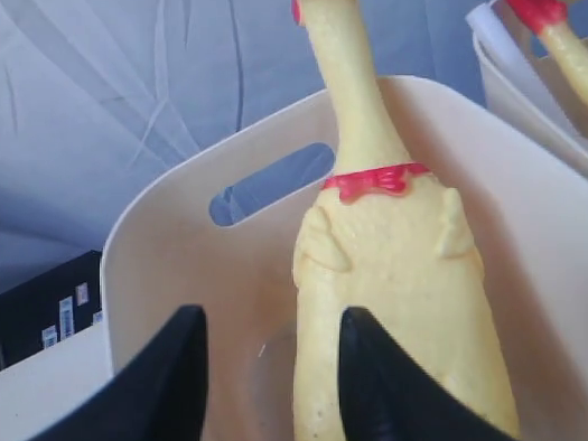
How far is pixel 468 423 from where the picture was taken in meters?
0.077

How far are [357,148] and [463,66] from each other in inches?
14.25

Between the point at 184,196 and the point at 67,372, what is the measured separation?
0.656 feet

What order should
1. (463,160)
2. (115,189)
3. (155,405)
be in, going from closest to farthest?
(155,405) → (463,160) → (115,189)

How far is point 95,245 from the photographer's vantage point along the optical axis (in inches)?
25.20

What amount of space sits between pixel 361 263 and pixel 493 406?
0.237 ft

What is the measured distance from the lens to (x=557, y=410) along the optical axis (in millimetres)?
275

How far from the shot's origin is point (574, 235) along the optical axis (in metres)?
0.212

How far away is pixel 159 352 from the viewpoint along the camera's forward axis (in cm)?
9.3

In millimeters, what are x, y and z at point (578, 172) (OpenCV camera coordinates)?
(103, -18, 207)

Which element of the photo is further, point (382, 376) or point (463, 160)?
point (463, 160)

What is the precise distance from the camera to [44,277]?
76.2 centimetres

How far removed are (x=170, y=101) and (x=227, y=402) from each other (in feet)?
0.913

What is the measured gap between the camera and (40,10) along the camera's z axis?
0.401m

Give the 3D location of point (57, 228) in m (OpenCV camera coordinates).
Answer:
(-0.264, 0.009, 0.607)

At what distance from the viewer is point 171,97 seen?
1.573 ft

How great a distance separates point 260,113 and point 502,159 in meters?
0.310

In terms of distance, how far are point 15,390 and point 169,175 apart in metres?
0.239

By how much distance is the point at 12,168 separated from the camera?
506 mm

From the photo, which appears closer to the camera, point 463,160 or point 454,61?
point 463,160

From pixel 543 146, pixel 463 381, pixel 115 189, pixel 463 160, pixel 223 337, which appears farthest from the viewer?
pixel 115 189

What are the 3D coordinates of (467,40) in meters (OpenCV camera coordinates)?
(0.168, -0.175, 0.541)

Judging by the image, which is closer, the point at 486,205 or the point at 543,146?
the point at 543,146
